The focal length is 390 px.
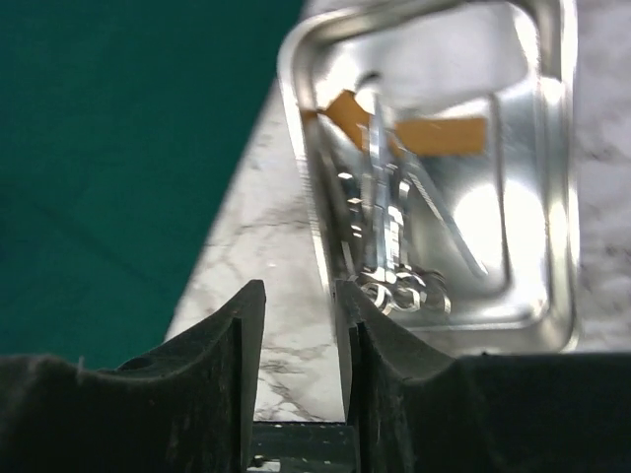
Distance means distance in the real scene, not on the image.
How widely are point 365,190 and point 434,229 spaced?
58mm

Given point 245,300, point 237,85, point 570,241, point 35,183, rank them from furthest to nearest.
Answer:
1. point 35,183
2. point 237,85
3. point 570,241
4. point 245,300

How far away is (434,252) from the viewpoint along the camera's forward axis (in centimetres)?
28.9

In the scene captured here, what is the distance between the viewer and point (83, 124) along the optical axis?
34.0 cm

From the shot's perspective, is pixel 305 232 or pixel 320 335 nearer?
pixel 305 232

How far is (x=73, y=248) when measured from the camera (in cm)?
38.6

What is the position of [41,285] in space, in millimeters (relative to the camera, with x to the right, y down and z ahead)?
(-297, 51, 414)

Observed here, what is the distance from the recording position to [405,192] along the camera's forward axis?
0.280 meters

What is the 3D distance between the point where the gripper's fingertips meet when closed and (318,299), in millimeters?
183

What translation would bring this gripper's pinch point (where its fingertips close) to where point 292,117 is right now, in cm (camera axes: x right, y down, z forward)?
(-0.9, -9.4, 9.6)

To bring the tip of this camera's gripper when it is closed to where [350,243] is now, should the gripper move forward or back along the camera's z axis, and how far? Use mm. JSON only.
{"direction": "forward", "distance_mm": 151}

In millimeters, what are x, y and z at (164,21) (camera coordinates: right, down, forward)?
(-117, -165, 292)

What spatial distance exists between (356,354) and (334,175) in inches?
8.19

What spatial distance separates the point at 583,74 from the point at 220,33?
24.3cm

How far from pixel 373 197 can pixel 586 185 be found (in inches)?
5.47

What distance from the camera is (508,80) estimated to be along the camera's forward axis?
0.229 m

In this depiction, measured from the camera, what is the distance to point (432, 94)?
0.234 meters

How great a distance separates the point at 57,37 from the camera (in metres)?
0.321

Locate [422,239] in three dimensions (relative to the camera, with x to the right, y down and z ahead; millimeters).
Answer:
(78, 1, 289)

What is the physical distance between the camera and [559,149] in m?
0.240

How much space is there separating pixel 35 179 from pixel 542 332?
0.466 meters

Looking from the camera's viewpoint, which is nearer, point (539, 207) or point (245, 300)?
point (245, 300)

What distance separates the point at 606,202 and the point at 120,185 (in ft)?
1.244

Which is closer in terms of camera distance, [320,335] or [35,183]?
[320,335]

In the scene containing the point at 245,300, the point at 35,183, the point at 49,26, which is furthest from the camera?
the point at 35,183

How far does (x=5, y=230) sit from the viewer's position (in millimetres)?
405

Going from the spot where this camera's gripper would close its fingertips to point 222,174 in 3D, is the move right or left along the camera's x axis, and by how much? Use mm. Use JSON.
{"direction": "left", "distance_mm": 71}
